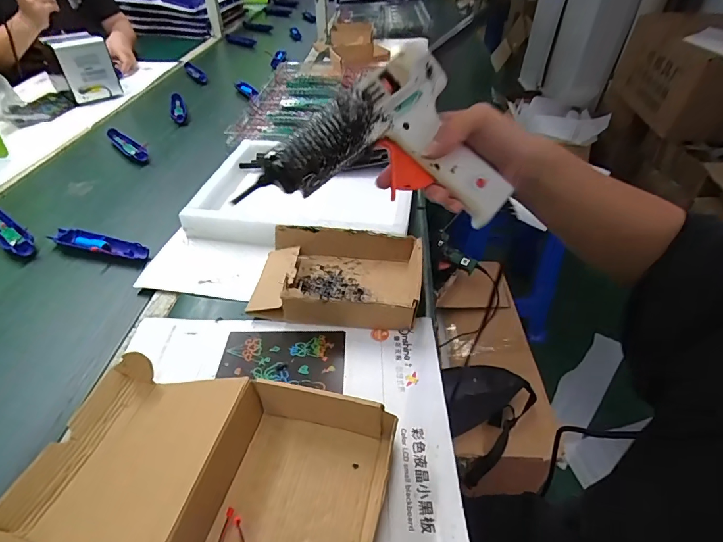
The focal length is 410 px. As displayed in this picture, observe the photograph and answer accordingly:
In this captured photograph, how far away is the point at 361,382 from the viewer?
45.2 cm

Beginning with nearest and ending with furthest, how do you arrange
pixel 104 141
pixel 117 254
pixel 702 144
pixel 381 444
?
pixel 381 444 < pixel 117 254 < pixel 104 141 < pixel 702 144

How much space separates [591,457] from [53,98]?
5.524 feet

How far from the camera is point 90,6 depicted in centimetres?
126.0

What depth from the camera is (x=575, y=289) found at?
123.7 cm

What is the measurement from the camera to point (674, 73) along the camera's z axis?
1.290 meters

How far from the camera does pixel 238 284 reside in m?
0.565

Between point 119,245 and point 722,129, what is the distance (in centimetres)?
168.2

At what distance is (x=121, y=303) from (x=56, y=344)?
0.085m

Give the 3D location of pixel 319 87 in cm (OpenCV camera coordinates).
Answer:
(-10.9, -47.7, 105.7)

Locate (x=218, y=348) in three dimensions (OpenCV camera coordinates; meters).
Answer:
(-0.172, 0.093, 0.486)

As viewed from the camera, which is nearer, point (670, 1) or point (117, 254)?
point (117, 254)

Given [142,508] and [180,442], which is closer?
[142,508]

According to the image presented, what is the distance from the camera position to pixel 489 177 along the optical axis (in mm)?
348

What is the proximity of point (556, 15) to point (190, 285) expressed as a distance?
7.646 feet

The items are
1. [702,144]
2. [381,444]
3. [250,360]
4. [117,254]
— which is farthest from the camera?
[702,144]

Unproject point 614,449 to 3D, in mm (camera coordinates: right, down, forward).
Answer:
(681, 480, 1087)

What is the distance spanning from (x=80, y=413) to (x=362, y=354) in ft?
0.960

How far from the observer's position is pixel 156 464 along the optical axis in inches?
14.67

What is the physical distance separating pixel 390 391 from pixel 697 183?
58.74 inches

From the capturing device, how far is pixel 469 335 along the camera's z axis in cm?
99.8

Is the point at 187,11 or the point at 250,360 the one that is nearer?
the point at 250,360

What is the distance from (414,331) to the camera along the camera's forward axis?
50.0 cm
